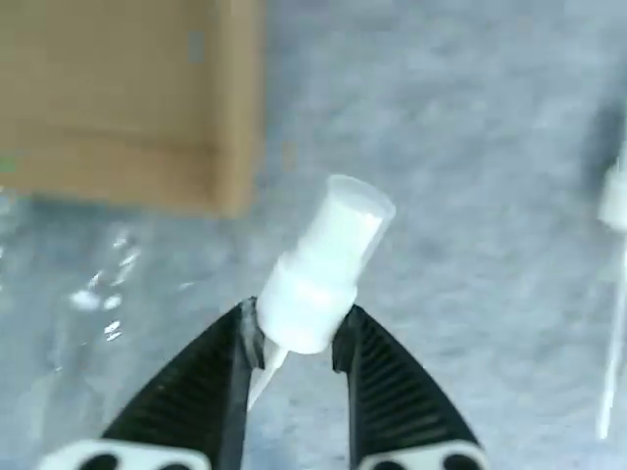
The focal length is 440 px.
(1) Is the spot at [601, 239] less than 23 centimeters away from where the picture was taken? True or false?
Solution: true
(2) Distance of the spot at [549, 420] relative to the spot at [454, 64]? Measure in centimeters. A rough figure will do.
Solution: 18
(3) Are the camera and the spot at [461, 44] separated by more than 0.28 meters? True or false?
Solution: false
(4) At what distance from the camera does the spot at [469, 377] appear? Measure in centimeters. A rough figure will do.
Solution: 21
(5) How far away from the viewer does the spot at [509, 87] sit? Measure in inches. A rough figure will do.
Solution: 6
